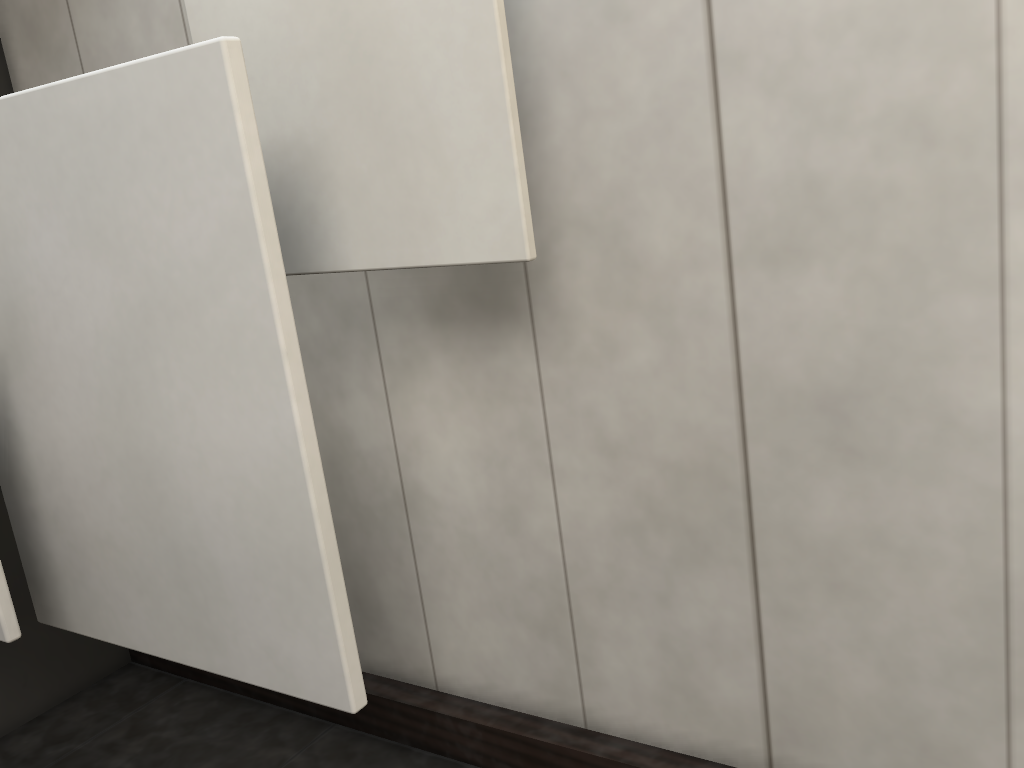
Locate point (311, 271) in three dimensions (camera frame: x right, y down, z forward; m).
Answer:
(-0.245, -0.137, 1.179)

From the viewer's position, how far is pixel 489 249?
3.363 ft

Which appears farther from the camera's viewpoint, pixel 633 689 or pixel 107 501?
pixel 633 689

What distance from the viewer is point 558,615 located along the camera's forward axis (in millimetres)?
1389

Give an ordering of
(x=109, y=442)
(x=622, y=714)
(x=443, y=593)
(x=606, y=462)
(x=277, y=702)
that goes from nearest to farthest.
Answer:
(x=109, y=442), (x=606, y=462), (x=622, y=714), (x=443, y=593), (x=277, y=702)

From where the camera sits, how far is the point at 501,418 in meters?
1.348

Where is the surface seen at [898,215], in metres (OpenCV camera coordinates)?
(0.396, -0.173, 0.990)

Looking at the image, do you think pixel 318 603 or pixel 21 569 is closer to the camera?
pixel 318 603

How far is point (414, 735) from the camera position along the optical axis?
1.561 m

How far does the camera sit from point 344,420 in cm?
152.2

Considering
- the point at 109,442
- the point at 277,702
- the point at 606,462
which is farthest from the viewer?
the point at 277,702

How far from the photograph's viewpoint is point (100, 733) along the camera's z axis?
1.740 m

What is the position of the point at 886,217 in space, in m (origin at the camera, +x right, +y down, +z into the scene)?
(0.386, -0.172, 0.997)

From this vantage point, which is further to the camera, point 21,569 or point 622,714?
point 21,569

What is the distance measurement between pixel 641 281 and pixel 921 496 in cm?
39.8

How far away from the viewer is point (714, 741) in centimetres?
129.8

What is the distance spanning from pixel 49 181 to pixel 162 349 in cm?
23.5

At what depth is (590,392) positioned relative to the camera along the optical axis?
4.117ft

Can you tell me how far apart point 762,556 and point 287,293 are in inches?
25.59

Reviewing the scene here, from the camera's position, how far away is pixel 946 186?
3.142 feet

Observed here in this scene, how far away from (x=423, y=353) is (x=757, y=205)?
1.764ft

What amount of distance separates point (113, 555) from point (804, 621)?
34.01 inches

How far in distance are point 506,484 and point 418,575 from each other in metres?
0.260
